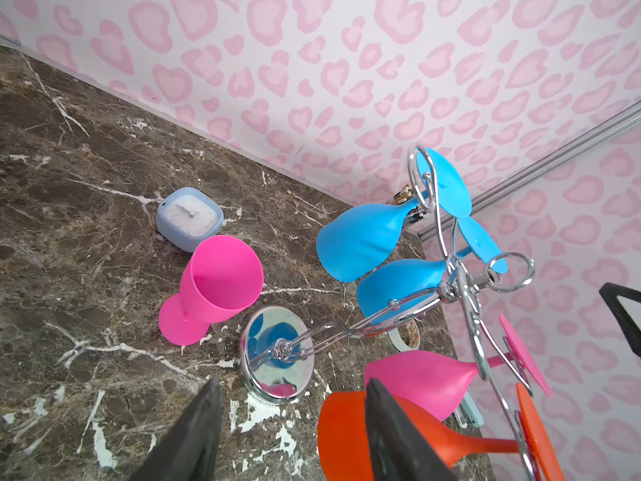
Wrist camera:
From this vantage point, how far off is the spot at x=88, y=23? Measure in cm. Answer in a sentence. Seen from the camera, the spot at x=88, y=23 lies at a depth of 40.7 centimetres.
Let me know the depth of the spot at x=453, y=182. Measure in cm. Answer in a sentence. In camera coordinates, the spot at x=453, y=182 has a depth of 29.3 centimetres.
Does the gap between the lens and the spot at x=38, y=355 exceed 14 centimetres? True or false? True
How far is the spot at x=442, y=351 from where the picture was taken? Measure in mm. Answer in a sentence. The estimated depth of the spot at x=442, y=351 from the camera is 773 millimetres.
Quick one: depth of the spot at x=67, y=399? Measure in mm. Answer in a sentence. Measured from the camera, the spot at x=67, y=399 is 269 millimetres away.
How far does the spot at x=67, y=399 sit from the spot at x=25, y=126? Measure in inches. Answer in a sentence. In the real scene, the spot at x=25, y=126 and the spot at x=67, y=399 are separated by 14.5 inches, point to point.
